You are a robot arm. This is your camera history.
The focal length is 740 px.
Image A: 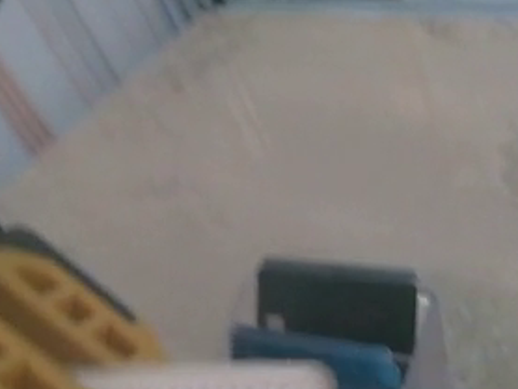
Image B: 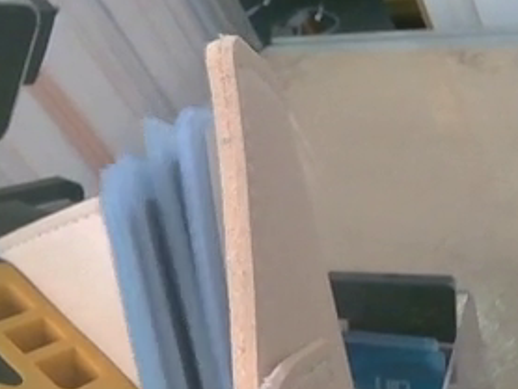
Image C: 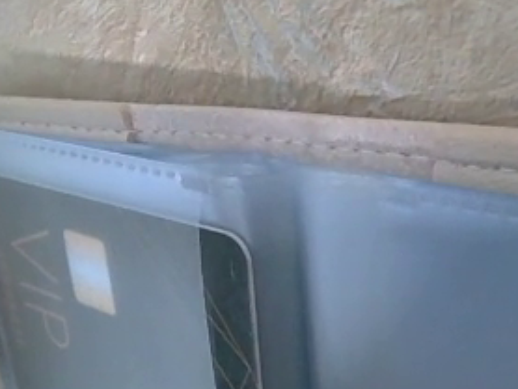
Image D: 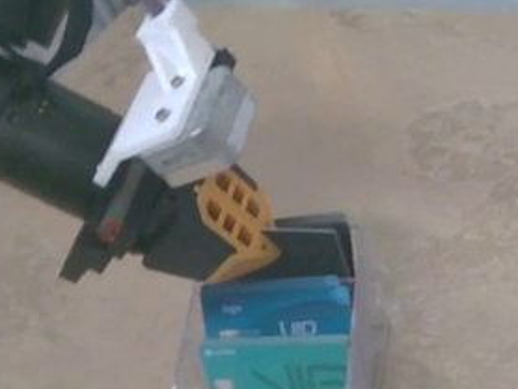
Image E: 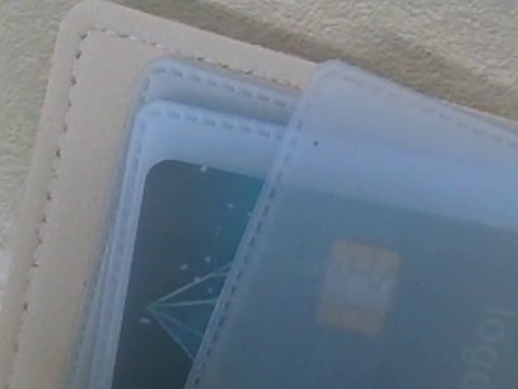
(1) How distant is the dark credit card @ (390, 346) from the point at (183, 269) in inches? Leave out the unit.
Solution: 1.1
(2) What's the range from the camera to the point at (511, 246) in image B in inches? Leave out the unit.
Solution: 19.4
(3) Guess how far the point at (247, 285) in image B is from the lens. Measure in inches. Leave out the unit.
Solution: 3.9
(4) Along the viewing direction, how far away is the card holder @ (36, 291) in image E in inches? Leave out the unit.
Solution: 4.1
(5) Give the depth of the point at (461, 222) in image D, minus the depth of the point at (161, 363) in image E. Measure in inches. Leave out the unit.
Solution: 15.0
